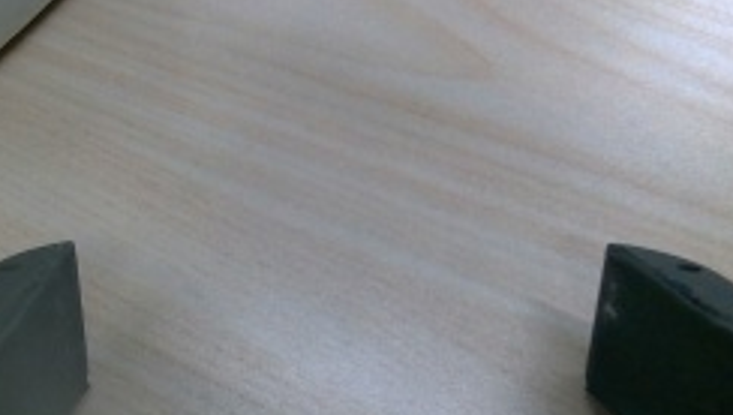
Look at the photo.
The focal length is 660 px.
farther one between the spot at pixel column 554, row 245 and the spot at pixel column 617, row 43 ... The spot at pixel column 617, row 43.
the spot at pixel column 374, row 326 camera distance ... 134 mm.
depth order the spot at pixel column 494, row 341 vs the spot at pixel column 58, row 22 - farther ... The spot at pixel column 58, row 22.
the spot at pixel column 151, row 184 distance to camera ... 148 mm.
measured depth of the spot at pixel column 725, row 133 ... 163 mm.
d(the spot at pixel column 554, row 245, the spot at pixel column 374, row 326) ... 43 mm.
